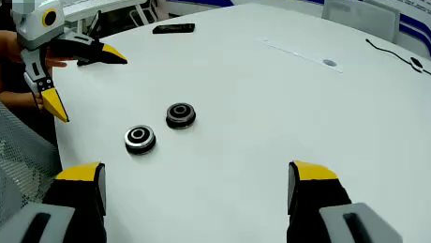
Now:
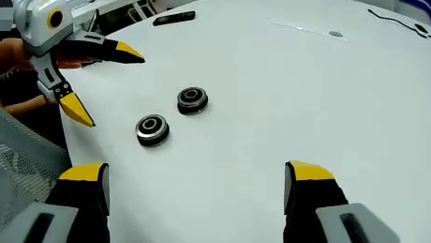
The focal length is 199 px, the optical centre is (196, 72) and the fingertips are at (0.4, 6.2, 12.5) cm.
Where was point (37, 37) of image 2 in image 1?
[32, 32]
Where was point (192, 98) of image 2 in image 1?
[181, 113]
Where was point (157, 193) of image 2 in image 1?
[141, 200]
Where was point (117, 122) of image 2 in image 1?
[105, 127]
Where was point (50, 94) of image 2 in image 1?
[33, 86]
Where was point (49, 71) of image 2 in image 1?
[36, 65]
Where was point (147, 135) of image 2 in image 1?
[134, 144]
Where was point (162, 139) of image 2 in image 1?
[149, 149]
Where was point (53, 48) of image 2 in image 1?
[44, 45]
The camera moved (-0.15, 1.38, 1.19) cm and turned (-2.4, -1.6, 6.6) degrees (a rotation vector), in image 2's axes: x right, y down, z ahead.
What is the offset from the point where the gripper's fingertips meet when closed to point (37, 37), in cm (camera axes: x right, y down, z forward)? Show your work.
Same point in image 1: (32, 32)
Lens distortion: too large to triangulate
Depth ≈ 18.8 cm
Right of the camera ≈ -20.0 cm
Down from the camera ≈ -4.4 cm
From the fingertips = (right, down, depth) − fingertips = (-20.0, -4.4, 18.8) − (0.4, 6.2, 12.5) = (-20.4, -10.6, 6.3) cm
If I closed now, would that point be between the fingertips? no
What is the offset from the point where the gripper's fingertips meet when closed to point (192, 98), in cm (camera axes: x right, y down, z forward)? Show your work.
Same point in image 1: (181, 113)
Lens distortion: small
Without the rotation = (181, 113) rotated by (2.4, 1.6, -6.6) degrees = (191, 105)
Shift in y = 105 − 98 = 7 px, too small to triangulate
Depth ≈ 27.3 cm
Right of the camera = (x − centre x) × depth ÷ focal length = (192 − 196) × 27.3 ÷ 199 = -0.5 cm
Down from the camera = (y − centre y) × depth ÷ focal length = (98 − 72) × 27.3 ÷ 199 = 3.6 cm
From the fingertips = (right, down, depth) − fingertips = (-0.5, 3.6, 27.3) − (0.4, 6.2, 12.5) = (-0.9, -2.6, 14.8) cm
If I closed now, would that point be between the fingertips? no
